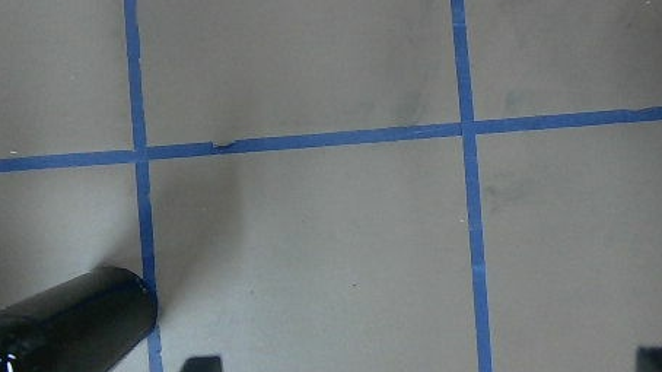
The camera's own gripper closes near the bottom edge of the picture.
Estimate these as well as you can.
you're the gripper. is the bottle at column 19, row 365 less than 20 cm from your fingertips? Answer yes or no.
no
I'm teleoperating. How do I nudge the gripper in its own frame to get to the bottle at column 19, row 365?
left by 19.4 cm, down by 8.5 cm, forward by 17.8 cm
